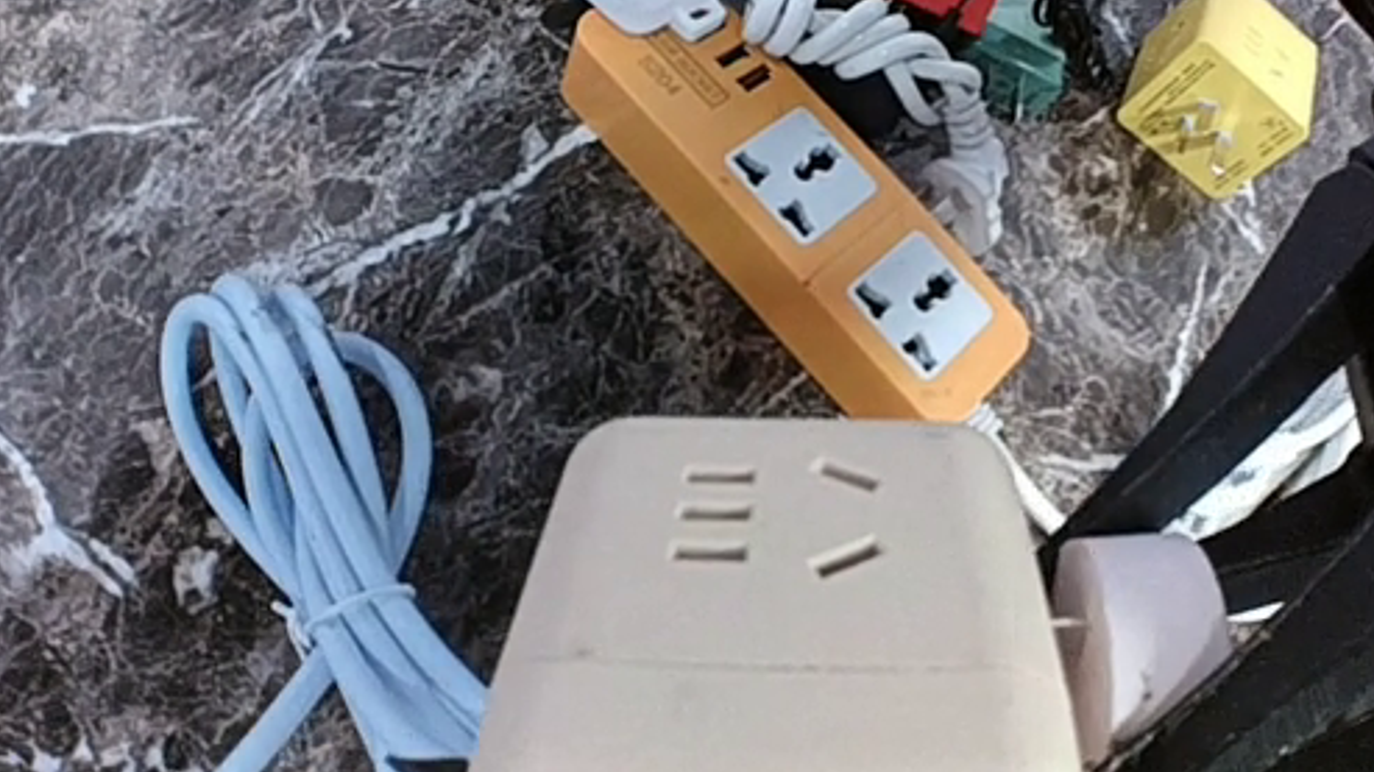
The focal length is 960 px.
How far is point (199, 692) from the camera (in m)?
0.194
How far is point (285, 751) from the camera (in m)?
0.197
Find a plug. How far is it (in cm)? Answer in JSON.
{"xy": [781, 700], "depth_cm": 7.9}
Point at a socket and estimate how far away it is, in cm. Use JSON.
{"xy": [714, 124], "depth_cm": 26.3}
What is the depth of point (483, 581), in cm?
22.9
